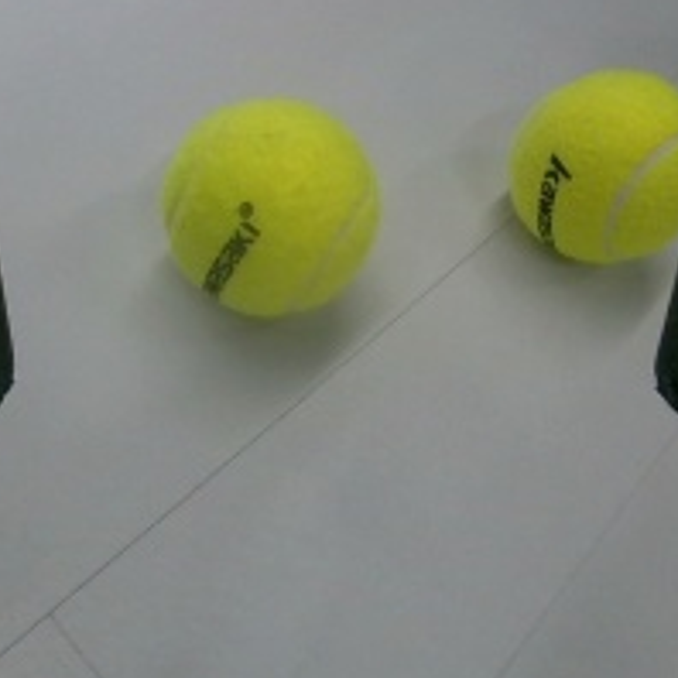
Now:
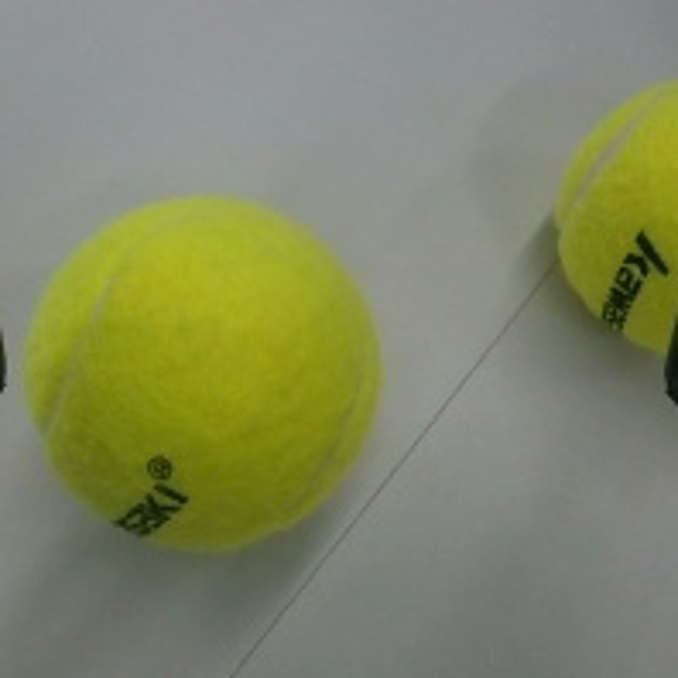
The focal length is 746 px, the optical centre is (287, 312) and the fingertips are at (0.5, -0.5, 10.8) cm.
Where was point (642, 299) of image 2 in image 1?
[558, 203]
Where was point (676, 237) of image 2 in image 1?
[573, 153]
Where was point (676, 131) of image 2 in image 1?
[573, 96]
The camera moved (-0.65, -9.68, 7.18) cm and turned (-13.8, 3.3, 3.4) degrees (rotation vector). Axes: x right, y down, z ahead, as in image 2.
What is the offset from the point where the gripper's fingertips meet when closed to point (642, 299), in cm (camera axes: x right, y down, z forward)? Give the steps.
Same point in image 1: (558, 203)
Lens distortion: small
With the camera's turn undone = (558, 203) rotated by (13.8, -3.3, -3.4) degrees = (514, -3)
Shift in y = -3 − 299 = -302 px
Pixels from centre = -3 − 312 = -315 px
Depth = (focal length × move down − pixels from centre × move ahead) / shift = (746 × (-9.68) − (-315) × 7.18) / (-302) = (-7221.28 − (-2261.7)) / (-302) = -4959.58 / (-302) = 16.4 cm
Right of the camera = (x − centre x) × depth / focal length = (642 − 287) × 16.4 / 746 = 7.8 cm
Down from the camera = (y − centre y) × depth / focal length = (299 − 312) × 16.4 / 746 = -0.3 cm
Offset = (right, down, depth) − fingertips = (7.8, -0.3, 16.4) − (0.5, -0.5, 10.8) = (7.3, 0.2, 5.6) cm
Between the fingers? no
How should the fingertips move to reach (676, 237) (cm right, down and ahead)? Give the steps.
Same point in image 1: (573, 153)
Lens distortion: small
With the camera's turn undone = (573, 153) rotated by (13.8, -3.3, -3.4) degrees = (531, -61)
Shift in y = -61 − 237 = -298 px
Pixels from centre = -61 − 312 = -373 px
Depth = (focal length × move down − pixels from centre × move ahead) / shift = (746 × (-9.68) − (-373) × 7.18) / (-298) = (-7221.28 − (-2678.14)) / (-298) = -4543.14 / (-298) = 15.2 cm
Right of the camera = (x − centre x) × depth / focal length = (676 − 287) × 15.2 / 746 = 7.9 cm
Down from the camera = (y − centre y) × depth / focal length = (237 − 312) × 15.2 / 746 = -1.5 cm
Offset = (right, down, depth) − fingertips = (7.9, -1.5, 15.2) − (0.5, -0.5, 10.8) = (7.4, -1.0, 4.4) cm
Between the fingers? no
